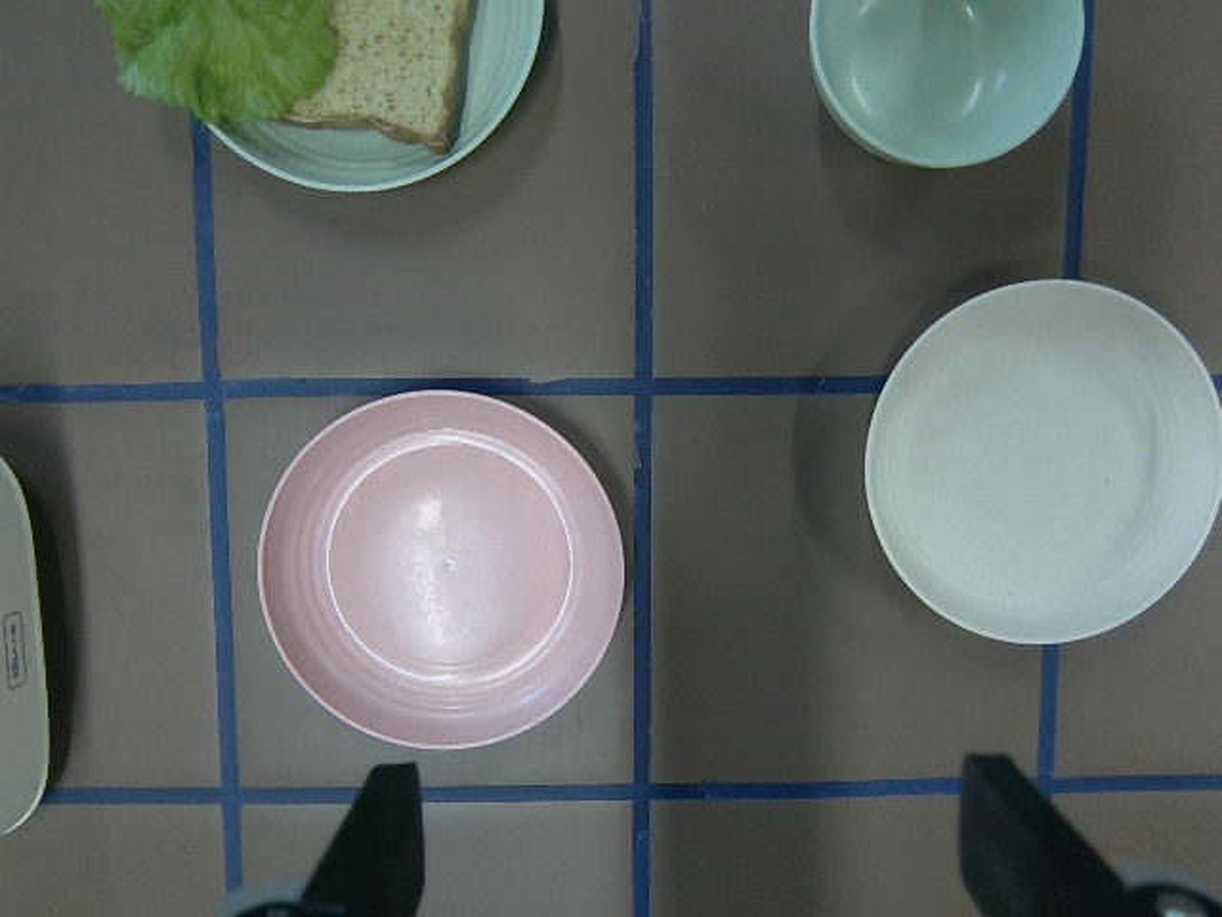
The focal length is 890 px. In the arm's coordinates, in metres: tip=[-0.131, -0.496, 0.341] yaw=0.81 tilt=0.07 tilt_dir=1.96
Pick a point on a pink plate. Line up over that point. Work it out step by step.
Pink plate: at (443, 553)
Going straight down, the gripper lands at: (626, 529)
Offset right in the picture ≈ -0.105 m
Offset up in the picture ≈ -0.012 m
Picture right, in the arm's axes = (cos(yaw), sin(yaw)) = (cos(0.81), sin(0.81)) = (0.689, 0.724)
Picture up, in the arm's axes = (-sin(yaw), cos(yaw)) = (-0.724, 0.689)
Move = offset right · picture right + offset up · picture up = -0.105 · (0.689, 0.724) + (-0.012) · (-0.724, 0.689) = (-0.064, -0.084) m
New position = tip + move = (-0.131, -0.496) + (-0.064, -0.084) = (-0.195, -0.580) m
Length of the move = √((-0.064)² + (-0.084)²) = 0.106 m
Lined up to begin with (within 0.02 m)? 0.106 ≥ 0.02, so no
